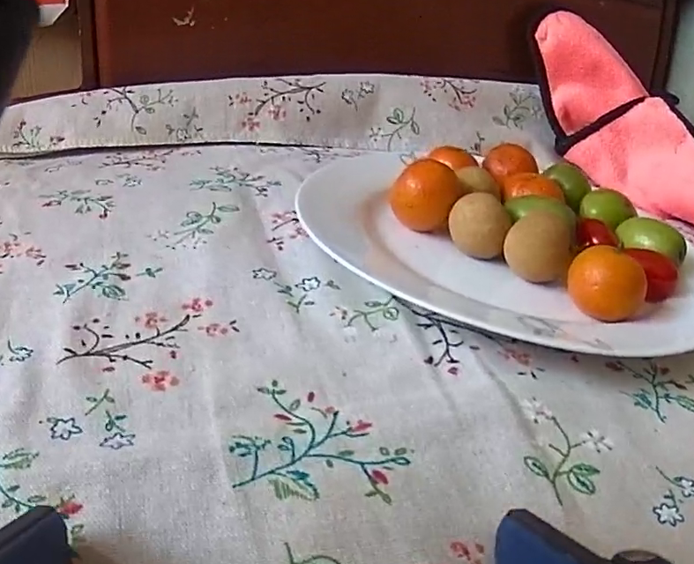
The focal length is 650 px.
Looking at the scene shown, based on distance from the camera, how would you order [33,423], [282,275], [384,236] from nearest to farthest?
[33,423]
[282,275]
[384,236]

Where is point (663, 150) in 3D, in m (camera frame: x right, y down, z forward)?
(0.220, -0.096, 0.415)

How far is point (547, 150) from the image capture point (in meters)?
0.46

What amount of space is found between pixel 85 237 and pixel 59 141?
141 millimetres

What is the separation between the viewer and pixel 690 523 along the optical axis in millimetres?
160

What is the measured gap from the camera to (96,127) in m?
0.40

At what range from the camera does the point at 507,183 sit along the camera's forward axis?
1.034 ft

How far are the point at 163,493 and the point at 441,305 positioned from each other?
10.9cm

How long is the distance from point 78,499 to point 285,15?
1.200 feet

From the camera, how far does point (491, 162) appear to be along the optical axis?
0.34 meters

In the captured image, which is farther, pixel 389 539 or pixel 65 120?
pixel 65 120

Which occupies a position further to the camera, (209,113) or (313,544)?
(209,113)

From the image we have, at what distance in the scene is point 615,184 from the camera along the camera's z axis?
1.385ft

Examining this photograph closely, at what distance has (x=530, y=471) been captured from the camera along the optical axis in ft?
0.57

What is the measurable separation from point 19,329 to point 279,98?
0.25m

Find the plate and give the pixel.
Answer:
(377, 244)

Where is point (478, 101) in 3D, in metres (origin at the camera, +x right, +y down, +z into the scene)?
(0.094, -0.129, 0.449)

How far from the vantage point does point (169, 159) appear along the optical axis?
0.39 m
